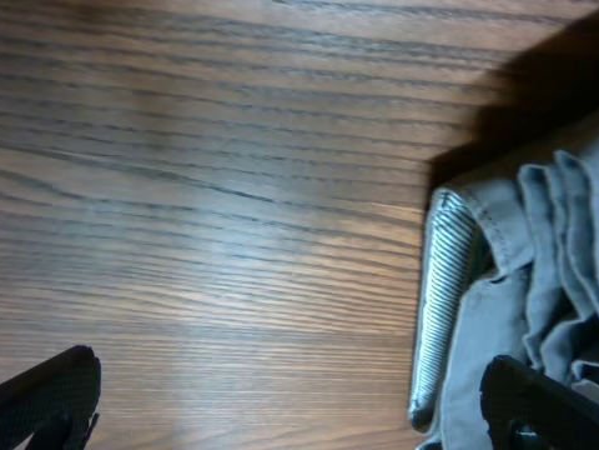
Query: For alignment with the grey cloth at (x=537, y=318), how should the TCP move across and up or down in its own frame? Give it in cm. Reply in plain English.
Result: It's 9.7cm right and 3.0cm down in the gripper's frame.
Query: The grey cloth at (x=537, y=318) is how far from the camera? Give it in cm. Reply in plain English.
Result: The grey cloth at (x=537, y=318) sits about 15.8cm away.
